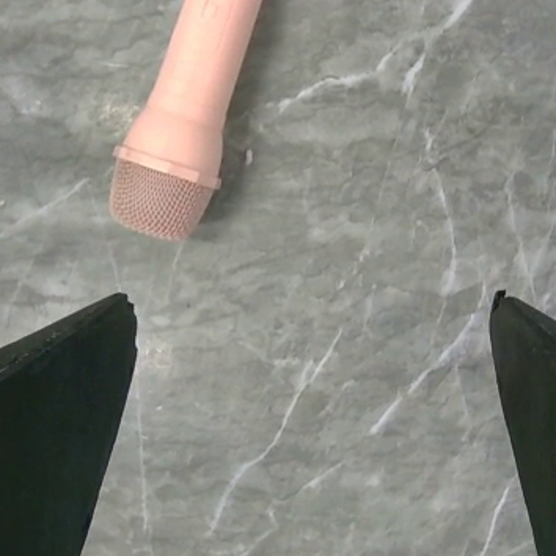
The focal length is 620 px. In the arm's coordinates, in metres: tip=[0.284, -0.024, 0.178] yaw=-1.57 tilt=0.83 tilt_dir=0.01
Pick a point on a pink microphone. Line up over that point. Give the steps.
Pink microphone: at (167, 171)
Spot straight below the gripper: (331, 254)
Error right in the picture: about -0.069 m
Error up in the picture: about 0.039 m
Picture right, in the arm's axes = (cos(yaw), sin(yaw)) = (cos(-1.57), sin(-1.57)) = (0.001, -1.000)
Picture up, in the arm's axes = (-sin(yaw), cos(yaw)) = (1.000, 0.001)
Move = error right * picture right + error up * picture up = -0.069 * (0.001, -1.000) + 0.039 * (1.000, 0.001) = (0.039, 0.069) m
Target = tip + move = (0.284, -0.024) + (0.039, 0.069) = (0.323, 0.045) m
Distance to move = sqrt(0.039^2 + 0.069^2) = 0.079 m
Lined up before moving (within 0.02 m)? 0.079 >= 0.02, so no
